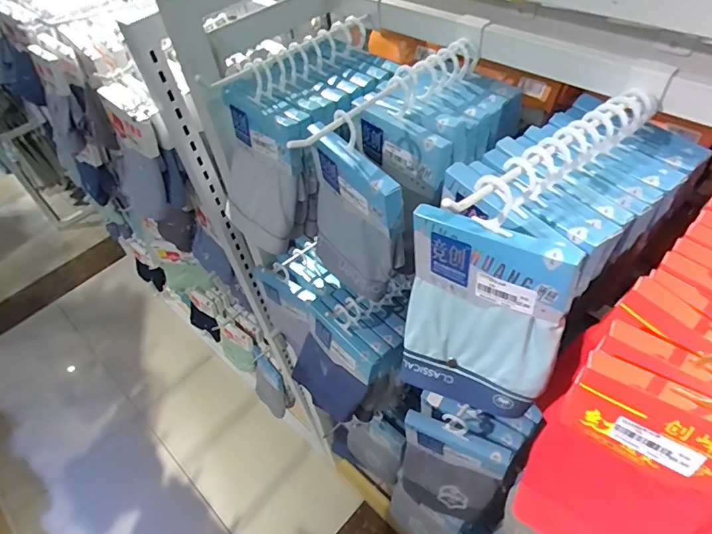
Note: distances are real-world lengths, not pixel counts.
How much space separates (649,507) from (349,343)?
0.380 m

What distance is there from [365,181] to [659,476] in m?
0.293

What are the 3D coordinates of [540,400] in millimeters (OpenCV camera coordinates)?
(151, 109, 383)

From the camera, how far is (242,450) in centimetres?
173.2

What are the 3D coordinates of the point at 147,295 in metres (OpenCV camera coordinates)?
(-1.126, 0.152, 2.521)

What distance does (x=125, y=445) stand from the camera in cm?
189.2

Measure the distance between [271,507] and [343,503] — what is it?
0.799 feet

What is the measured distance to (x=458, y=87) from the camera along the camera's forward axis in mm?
494

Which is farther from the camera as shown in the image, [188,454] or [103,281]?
[103,281]

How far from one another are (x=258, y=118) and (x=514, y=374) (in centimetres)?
36.0

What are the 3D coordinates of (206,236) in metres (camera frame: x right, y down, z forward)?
(-0.299, -0.061, 0.937)

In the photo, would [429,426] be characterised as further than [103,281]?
No

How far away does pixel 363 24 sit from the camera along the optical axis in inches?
22.37

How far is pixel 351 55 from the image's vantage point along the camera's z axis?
0.569m

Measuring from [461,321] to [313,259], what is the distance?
37.0 cm

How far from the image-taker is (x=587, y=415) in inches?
11.48

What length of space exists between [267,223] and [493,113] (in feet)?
0.951

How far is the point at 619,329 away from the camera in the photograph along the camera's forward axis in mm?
281

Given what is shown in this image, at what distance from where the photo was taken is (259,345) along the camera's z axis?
4.346 ft

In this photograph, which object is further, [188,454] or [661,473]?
[188,454]

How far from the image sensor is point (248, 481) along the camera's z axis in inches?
64.98

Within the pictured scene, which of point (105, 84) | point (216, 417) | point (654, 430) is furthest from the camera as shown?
point (216, 417)

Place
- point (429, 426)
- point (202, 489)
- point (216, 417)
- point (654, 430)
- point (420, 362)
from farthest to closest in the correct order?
point (216, 417) > point (202, 489) > point (429, 426) > point (420, 362) > point (654, 430)
